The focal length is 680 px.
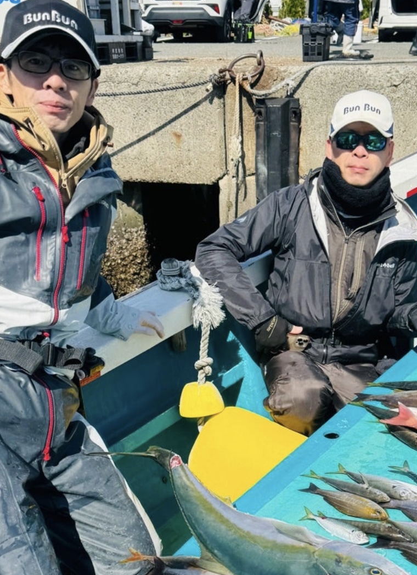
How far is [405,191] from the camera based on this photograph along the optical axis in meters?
4.21

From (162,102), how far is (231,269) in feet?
19.9

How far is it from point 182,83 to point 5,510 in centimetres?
740

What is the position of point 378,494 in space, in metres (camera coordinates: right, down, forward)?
(0.48, 0.59, 1.88)

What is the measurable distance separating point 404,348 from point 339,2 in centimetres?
871

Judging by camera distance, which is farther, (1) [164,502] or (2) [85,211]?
(1) [164,502]

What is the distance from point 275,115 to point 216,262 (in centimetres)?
541

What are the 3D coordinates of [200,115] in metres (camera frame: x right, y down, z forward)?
(-0.09, -2.13, 8.61)

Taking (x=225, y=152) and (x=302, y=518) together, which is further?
(x=225, y=152)

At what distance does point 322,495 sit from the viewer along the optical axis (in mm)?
1921

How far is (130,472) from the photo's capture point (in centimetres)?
312

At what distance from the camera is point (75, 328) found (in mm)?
2254

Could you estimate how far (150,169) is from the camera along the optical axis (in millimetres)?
9106

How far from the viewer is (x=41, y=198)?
200 cm

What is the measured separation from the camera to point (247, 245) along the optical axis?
3212 millimetres

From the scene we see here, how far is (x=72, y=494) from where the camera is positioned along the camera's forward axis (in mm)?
2278

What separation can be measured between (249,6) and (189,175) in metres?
9.87

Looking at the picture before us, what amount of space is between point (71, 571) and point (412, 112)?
6.87m

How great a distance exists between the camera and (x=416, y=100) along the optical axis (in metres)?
7.79

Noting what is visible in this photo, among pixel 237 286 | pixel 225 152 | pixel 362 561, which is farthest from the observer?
pixel 225 152

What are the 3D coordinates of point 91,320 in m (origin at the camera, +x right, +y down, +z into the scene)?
(-0.44, 0.13, 2.63)

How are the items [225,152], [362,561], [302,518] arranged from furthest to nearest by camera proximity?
1. [225,152]
2. [302,518]
3. [362,561]

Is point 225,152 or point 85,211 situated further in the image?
point 225,152
